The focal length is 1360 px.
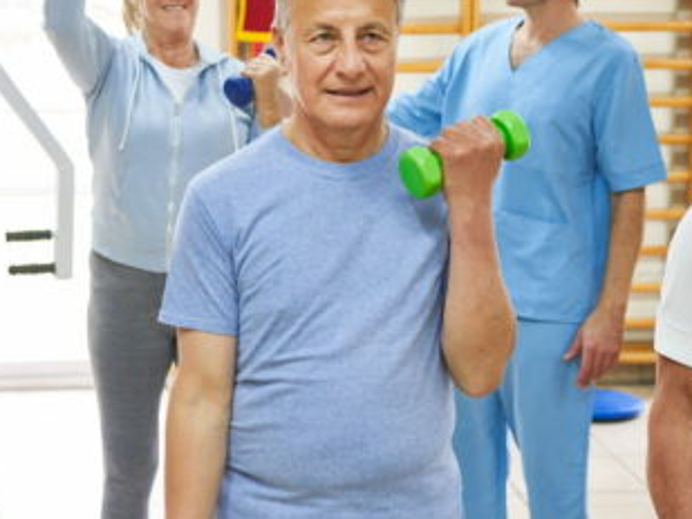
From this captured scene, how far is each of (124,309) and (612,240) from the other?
92 cm

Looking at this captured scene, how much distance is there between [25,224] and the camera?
5.82m

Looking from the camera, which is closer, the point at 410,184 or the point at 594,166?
the point at 410,184

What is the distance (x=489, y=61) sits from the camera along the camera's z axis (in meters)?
2.65

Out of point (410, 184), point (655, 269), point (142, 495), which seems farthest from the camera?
point (655, 269)

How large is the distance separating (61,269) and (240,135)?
0.64 metres

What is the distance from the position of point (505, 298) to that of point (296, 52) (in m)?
0.35

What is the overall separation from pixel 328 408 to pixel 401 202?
9.5 inches

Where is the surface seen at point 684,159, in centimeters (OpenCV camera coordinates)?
(131, -38, 536)

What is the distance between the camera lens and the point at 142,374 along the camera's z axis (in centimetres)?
240

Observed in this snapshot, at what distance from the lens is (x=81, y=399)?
5105 mm

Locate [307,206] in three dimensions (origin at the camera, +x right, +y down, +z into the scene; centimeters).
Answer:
(-4, -6, 147)

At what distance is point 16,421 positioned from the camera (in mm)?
4762

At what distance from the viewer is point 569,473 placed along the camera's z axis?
8.54 ft

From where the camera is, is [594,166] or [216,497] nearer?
[216,497]

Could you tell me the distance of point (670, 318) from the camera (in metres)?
1.54

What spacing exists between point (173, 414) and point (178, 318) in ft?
0.35

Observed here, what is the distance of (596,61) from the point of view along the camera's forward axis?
254cm

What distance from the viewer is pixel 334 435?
4.73ft

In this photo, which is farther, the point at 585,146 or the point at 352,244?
the point at 585,146

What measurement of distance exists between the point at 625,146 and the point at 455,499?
1181mm

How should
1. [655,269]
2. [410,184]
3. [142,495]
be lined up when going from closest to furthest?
[410,184] < [142,495] < [655,269]

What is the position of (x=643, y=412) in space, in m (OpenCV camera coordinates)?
(1.06, 0.55, 4.90)
